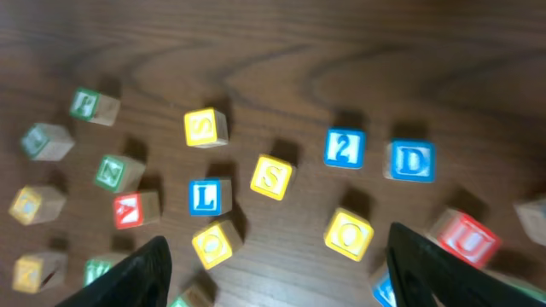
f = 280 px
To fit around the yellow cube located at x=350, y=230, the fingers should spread 3.4 centimetres.
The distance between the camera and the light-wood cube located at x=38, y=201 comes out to 29.0 centimetres.
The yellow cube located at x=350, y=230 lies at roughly 21.9 centimetres from the camera.
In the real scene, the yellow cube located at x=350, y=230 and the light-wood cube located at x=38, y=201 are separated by 31.7 centimetres, point to point.
